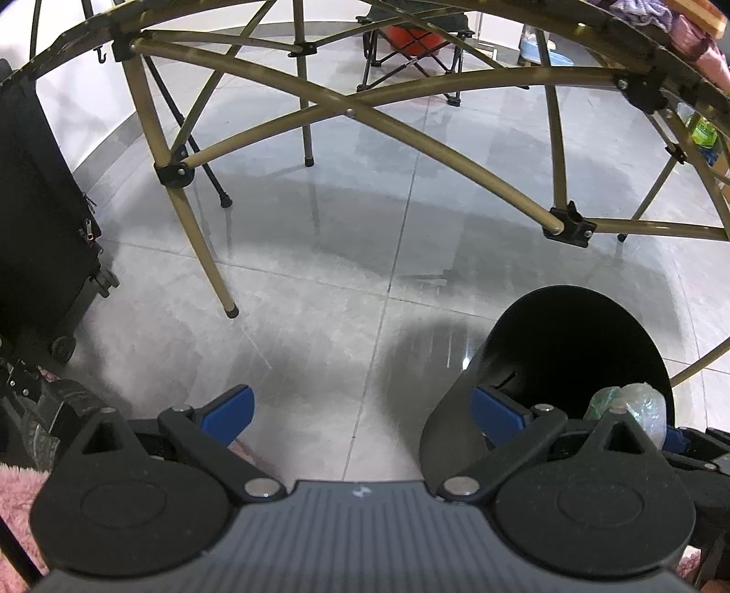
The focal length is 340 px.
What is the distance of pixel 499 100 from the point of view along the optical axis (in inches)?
41.24

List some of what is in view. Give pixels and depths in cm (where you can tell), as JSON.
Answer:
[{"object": "black wheeled suitcase", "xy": [41, 228]}, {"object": "bag", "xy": [639, 406], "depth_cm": 16.0}, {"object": "folding camp chair", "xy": [411, 46], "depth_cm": 112.3}]

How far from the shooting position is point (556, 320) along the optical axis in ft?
1.01

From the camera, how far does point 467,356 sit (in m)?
0.53

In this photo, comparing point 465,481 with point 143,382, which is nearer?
point 465,481

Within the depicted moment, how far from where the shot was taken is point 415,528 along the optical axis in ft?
0.16

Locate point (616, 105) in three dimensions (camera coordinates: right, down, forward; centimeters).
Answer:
(145.5, -115.5, 129.6)

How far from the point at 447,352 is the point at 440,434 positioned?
22.8 cm

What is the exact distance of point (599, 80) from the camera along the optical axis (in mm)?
148

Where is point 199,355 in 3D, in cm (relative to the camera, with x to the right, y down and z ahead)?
(-27.6, 8.4, 52.1)

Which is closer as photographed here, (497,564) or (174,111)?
(497,564)

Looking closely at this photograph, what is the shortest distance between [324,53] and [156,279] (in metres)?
1.30

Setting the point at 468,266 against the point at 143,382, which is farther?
the point at 468,266

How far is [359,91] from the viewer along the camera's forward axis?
3.239ft

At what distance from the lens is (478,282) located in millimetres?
609

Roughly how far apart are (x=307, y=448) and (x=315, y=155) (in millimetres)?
673

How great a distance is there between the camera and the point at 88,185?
2.478 feet

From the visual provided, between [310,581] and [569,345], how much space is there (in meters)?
0.38
